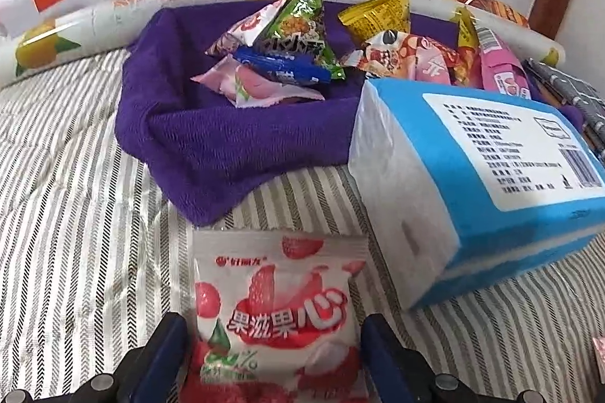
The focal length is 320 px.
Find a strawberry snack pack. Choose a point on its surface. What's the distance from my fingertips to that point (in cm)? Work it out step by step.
Where the fingertips would meet: pixel (272, 320), depth ~ 13.1 cm
Strawberry snack pack: pixel (274, 355), depth ~ 10.0 cm
Forward = object depth - fingertip depth = 10.0 - 13.1 = -3.1 cm
Right of the fingertips ~ 0.1 cm
Down from the fingertips ~ 0.4 cm
Distance = sqrt(forward**2 + right**2 + down**2) = sqrt((-3.1)**2 + 0.1**2 + 0.4**2) = 3.1 cm
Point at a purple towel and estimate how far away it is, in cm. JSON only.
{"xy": [208, 151], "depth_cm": 13.6}
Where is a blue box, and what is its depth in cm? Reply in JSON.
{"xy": [477, 186], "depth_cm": 9.0}
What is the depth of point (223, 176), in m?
0.15
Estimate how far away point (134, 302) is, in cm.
12.6
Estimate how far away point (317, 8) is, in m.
0.18
